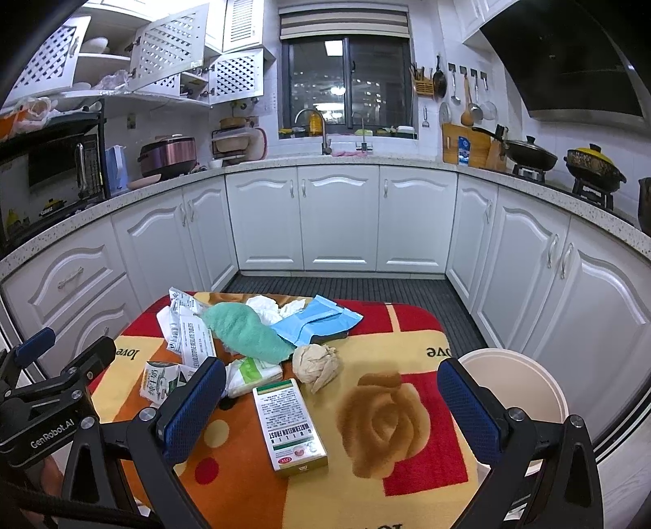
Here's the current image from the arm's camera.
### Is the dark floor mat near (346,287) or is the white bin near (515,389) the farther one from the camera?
dark floor mat

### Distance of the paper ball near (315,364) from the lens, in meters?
0.281

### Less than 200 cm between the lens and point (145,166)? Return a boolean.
true

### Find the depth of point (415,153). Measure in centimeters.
164.5

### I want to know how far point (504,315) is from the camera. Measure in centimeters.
82.2

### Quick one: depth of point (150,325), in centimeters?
40.0

